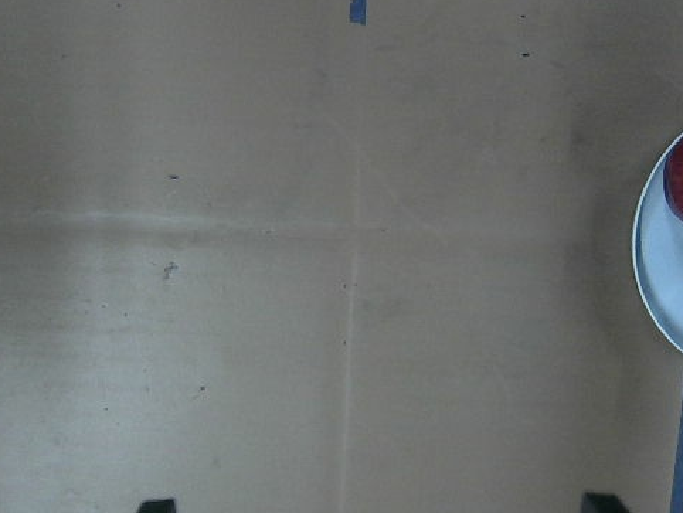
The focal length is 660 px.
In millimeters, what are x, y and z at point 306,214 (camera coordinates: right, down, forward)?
(-23, -27, 433)

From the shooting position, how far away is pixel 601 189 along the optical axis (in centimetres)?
43.5

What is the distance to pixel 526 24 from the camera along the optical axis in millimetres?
427

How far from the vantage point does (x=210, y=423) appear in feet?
1.445

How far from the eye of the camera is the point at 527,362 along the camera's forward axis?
442mm

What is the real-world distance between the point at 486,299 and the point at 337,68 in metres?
0.179

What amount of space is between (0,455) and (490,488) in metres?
0.334

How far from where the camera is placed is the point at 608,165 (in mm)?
434

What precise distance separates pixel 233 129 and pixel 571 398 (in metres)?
0.287

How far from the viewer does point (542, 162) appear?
0.433 m

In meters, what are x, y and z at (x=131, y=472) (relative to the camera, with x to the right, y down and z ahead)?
(-0.143, 0.147, 0.441)

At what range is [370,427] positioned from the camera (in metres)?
0.443

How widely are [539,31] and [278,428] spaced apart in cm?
31.0

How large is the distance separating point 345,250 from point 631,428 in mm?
228

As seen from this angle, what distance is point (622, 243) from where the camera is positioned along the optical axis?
437 millimetres

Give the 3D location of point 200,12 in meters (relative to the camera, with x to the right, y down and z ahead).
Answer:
(-0.090, -0.156, 0.423)

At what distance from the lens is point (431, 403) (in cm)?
44.2

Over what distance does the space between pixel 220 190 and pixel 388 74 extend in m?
0.132
